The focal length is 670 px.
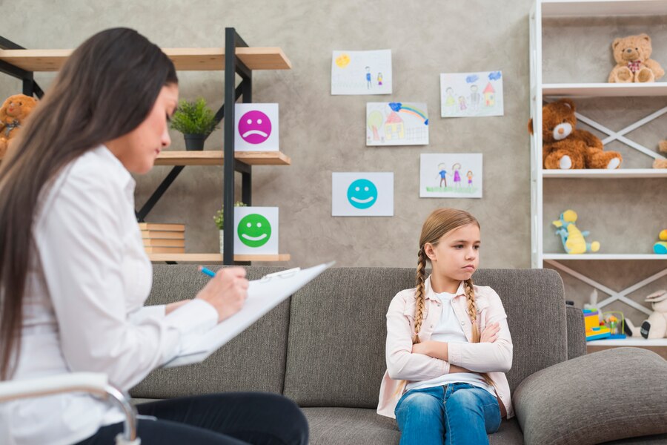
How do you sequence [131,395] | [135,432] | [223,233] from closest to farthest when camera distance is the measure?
[135,432]
[131,395]
[223,233]

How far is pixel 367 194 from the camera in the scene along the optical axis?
3449 millimetres

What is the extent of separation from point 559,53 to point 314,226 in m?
1.52

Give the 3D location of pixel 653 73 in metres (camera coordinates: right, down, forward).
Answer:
(1.54, -0.72, 3.25)

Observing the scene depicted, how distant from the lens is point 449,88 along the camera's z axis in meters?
3.41

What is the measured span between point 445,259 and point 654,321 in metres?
1.73

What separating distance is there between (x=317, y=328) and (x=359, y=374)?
19 centimetres

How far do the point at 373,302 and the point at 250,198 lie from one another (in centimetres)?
157

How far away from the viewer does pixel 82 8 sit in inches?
143

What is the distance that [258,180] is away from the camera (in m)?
3.52

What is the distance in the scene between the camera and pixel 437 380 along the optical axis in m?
1.82

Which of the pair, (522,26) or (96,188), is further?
(522,26)

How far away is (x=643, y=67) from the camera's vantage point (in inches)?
127

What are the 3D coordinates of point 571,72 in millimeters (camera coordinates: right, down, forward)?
(1198, -755, 3391)

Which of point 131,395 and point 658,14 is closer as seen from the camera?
point 131,395

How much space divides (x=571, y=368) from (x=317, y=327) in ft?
2.46

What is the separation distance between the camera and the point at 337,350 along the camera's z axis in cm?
204

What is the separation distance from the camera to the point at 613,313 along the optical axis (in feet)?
10.9

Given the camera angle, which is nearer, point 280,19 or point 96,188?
point 96,188

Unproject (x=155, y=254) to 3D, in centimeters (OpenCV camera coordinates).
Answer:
(-84, 15, 319)

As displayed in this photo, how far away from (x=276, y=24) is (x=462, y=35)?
0.97 meters

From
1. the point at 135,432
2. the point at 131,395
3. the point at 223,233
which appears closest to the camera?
the point at 135,432

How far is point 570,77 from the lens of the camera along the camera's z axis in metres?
3.39
